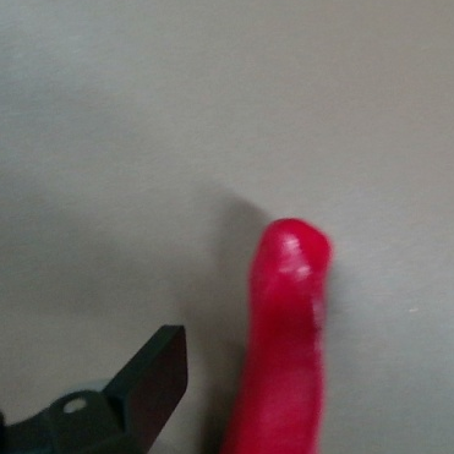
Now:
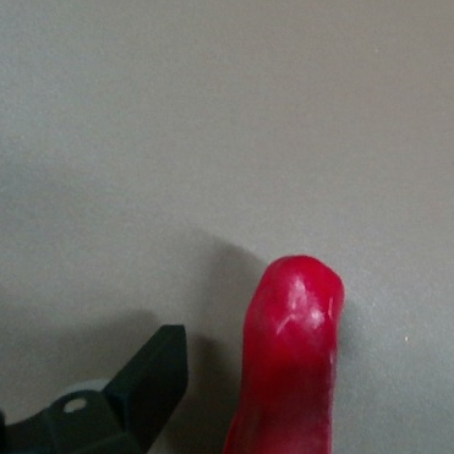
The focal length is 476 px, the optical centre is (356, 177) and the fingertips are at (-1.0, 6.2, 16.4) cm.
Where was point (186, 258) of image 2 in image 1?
[207, 210]
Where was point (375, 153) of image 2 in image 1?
[402, 140]
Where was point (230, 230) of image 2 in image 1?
[249, 190]
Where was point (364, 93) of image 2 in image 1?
[399, 85]
